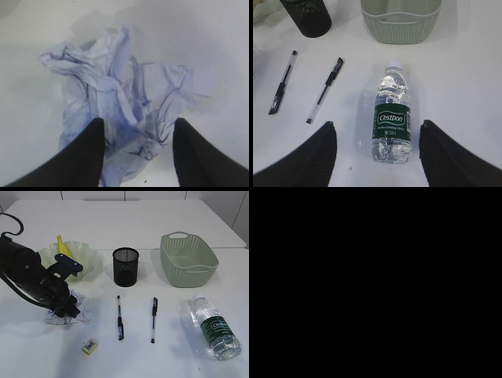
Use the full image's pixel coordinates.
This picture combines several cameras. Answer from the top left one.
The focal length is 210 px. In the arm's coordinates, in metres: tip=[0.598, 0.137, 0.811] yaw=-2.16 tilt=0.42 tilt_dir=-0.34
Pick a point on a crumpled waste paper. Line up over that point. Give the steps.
Crumpled waste paper: pixel (123, 90)
Where the gripper would land: (139, 131)
Error right in the picture ≈ -0.011 m
Error up in the picture ≈ 0.025 m
Picture right, in the arm's axes = (cos(yaw), sin(yaw)) = (cos(-2.16), sin(-2.16)) = (-0.556, -0.831)
Picture up, in the arm's axes = (-sin(yaw), cos(yaw)) = (0.831, -0.556)
Move = error right × picture right + error up × picture up = -0.011 × (-0.556, -0.831) + 0.025 × (0.831, -0.556) = (0.027, -0.005) m
New position = tip + move = (0.598, 0.137) + (0.027, -0.005) = (0.625, 0.132) m
Distance to move = √(0.027² + (-0.005)²) = 0.027 m
Lined up before moving (within 0.02 m)? 0.027 ≥ 0.02, so no
